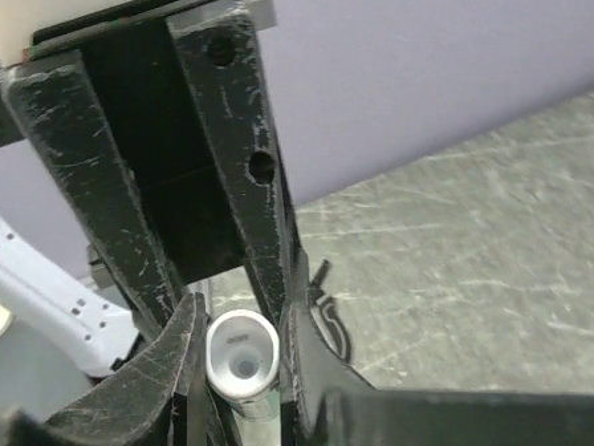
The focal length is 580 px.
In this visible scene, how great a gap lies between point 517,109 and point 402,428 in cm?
86.6

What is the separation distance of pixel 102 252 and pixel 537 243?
1.947ft

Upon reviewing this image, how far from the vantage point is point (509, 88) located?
0.801 metres

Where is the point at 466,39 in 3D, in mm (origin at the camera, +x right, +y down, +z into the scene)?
(213, -232, 742)

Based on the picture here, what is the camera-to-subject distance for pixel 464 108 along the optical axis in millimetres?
807

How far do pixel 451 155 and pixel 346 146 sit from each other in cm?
14.4

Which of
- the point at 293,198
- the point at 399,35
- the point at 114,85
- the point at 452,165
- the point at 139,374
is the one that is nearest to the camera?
the point at 139,374

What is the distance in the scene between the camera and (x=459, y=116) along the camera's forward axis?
814mm

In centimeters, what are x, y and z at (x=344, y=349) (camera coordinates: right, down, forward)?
(5.2, 14.2, 64.5)

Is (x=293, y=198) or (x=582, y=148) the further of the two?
(x=293, y=198)

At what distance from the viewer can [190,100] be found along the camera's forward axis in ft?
0.519

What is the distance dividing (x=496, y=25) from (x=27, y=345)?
79.2cm

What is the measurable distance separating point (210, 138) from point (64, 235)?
759 mm

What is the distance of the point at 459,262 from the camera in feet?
2.215

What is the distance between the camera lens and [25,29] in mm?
156

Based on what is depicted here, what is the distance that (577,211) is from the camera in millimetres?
664

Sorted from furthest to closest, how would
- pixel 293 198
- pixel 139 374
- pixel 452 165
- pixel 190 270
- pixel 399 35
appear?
pixel 293 198, pixel 452 165, pixel 399 35, pixel 190 270, pixel 139 374

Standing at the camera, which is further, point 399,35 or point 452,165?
point 452,165

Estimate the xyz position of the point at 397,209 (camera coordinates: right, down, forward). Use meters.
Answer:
(0.132, -0.018, 0.769)

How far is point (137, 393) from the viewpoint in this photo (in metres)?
0.083

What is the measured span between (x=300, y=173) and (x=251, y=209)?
675mm

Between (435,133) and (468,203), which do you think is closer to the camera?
(468,203)

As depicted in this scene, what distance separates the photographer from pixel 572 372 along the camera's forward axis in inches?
21.40
